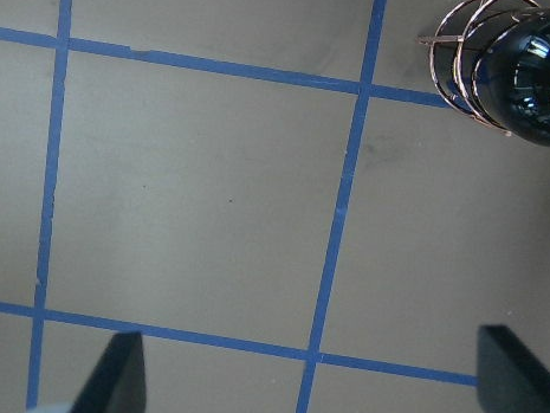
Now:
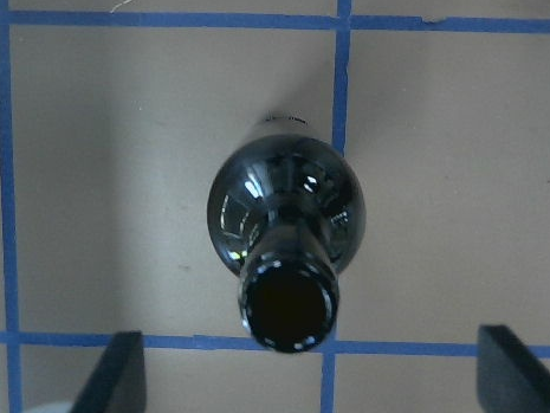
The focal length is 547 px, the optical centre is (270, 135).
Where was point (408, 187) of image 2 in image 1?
[112, 190]
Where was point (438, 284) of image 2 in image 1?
[133, 274]
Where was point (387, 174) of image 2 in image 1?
[94, 177]
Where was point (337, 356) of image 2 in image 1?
[46, 323]
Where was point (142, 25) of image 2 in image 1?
out of view
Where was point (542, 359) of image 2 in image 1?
[218, 347]
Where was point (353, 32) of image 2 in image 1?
[70, 52]
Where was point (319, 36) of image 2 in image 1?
[42, 52]
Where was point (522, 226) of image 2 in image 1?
[206, 235]
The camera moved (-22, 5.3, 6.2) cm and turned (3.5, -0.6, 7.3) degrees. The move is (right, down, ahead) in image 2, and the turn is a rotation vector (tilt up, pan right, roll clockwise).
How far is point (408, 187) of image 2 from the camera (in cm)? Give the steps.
Same point in image 1: (112, 190)
Lens distortion: small
With the camera's turn undone = (112, 190) rotated by (-3.5, 0.6, -7.3) degrees = (127, 243)
Shift in x = 127 - 408 = -281 px
Pixels from centre = 127 - 270 = -143 px
Depth = (focal length × move right - pixels from centre × move ahead) / shift = (547 × (-22) - (-143) × 6.2) / (-281) = (-12034 - (-886.6)) / (-281) = -11147.4 / (-281) = 39.7 cm
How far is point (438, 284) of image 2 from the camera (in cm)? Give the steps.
Same point in image 1: (133, 274)
Lens distortion: small
With the camera's turn undone = (133, 274) rotated by (-3.5, 0.6, -7.3) degrees = (158, 326)
Shift in x = 158 - 438 = -280 px
Pixels from centre = 158 - 270 = -112 px
Depth = (focal length × move right - pixels from centre × move ahead) / shift = (547 × (-22) - (-112) × 6.2) / (-280) = (-12034 - (-694.4)) / (-280) = -11339.6 / (-280) = 40.5 cm
